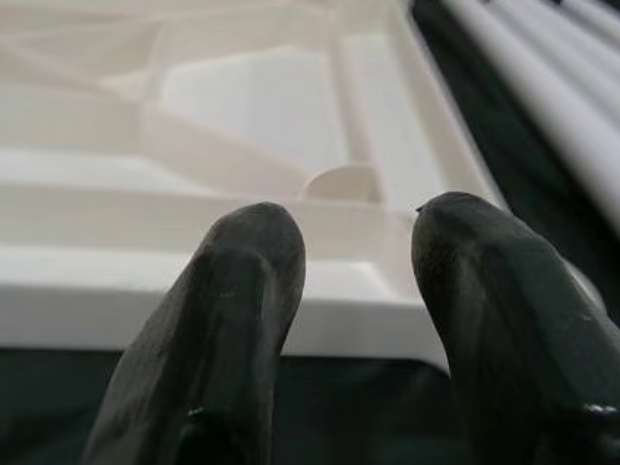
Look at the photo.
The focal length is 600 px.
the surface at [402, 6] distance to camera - 40 cm.
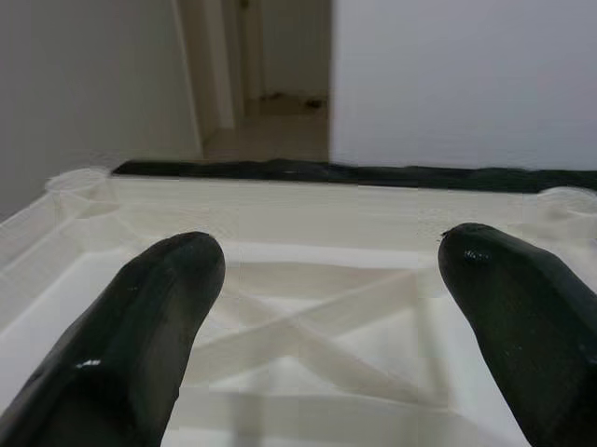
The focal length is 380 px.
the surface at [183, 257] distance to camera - 8 cm.
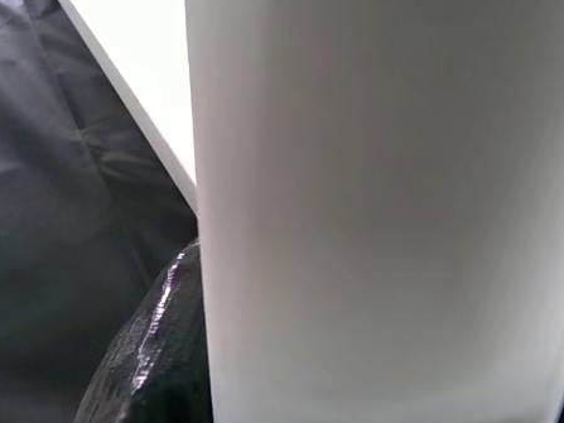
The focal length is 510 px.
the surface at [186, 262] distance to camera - 7 cm.
